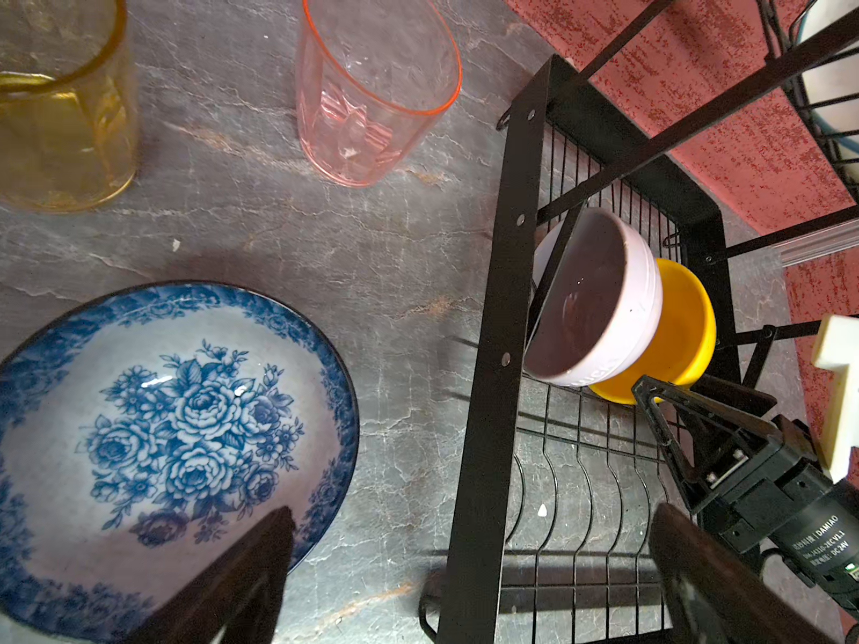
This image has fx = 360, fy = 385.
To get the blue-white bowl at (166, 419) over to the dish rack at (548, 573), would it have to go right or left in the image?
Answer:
Right.
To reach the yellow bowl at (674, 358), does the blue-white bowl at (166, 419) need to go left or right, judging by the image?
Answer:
Right.
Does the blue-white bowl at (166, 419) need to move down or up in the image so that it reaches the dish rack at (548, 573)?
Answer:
Down.
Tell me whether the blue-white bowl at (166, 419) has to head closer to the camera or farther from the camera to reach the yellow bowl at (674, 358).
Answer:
Farther.
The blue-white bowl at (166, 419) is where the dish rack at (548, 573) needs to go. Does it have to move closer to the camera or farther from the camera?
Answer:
Closer.
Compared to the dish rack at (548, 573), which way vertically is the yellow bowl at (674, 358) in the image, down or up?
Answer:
Up.
